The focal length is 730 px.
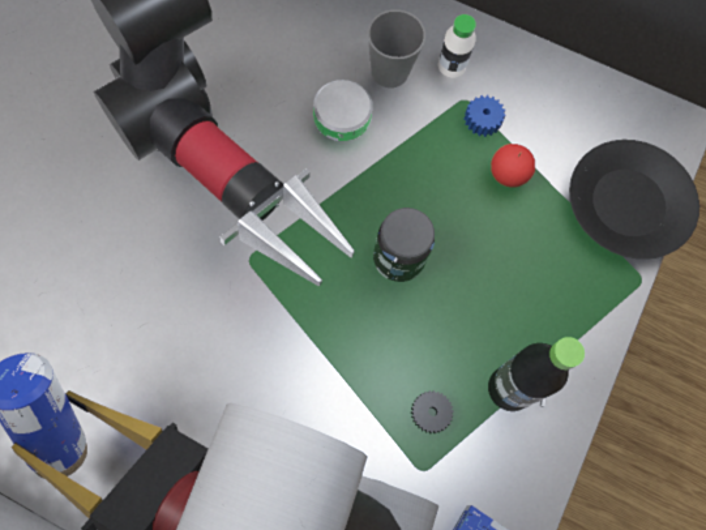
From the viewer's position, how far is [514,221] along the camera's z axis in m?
1.031

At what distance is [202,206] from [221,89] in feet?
0.623

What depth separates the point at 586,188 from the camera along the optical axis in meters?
1.043

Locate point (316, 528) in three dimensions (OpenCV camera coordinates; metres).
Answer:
(-0.023, 0.166, 0.458)

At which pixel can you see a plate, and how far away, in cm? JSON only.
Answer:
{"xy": [634, 199], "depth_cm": 104.7}

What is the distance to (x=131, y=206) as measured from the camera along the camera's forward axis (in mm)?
1010

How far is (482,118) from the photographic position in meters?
1.055

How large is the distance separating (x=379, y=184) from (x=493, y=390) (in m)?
0.328

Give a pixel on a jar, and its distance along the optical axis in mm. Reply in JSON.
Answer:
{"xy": [35, 411], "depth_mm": 693}

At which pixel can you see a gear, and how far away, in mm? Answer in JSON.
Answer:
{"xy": [440, 410], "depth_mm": 928}

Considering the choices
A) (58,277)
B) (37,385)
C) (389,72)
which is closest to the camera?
(37,385)

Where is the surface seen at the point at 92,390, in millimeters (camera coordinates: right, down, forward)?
(-336, 162, 927)

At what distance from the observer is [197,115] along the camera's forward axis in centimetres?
75.4

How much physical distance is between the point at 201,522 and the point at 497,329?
60.4 cm

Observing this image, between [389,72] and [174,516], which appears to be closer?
[174,516]

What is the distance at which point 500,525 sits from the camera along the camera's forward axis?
34.25 inches

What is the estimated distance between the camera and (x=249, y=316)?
969mm

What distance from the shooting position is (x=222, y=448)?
1.565 ft

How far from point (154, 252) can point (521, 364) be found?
19.98 inches
